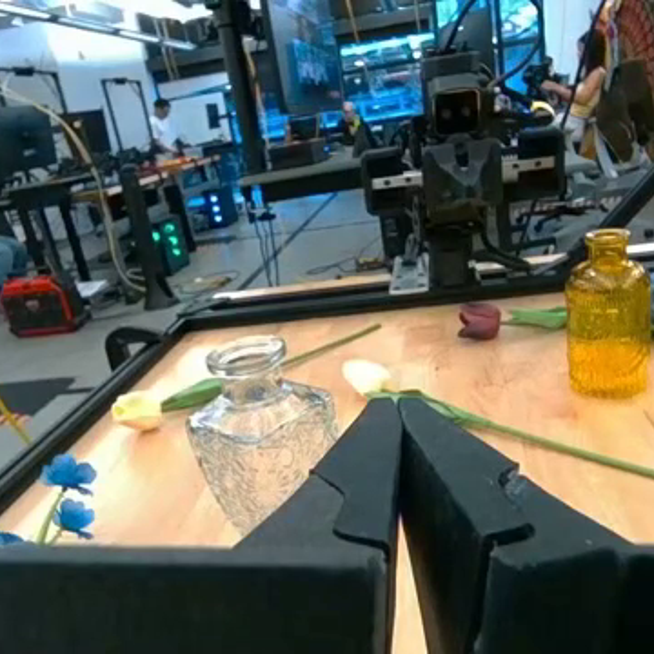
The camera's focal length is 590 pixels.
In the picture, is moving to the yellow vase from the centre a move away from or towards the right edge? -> Towards.
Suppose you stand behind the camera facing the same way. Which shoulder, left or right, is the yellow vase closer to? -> Right.
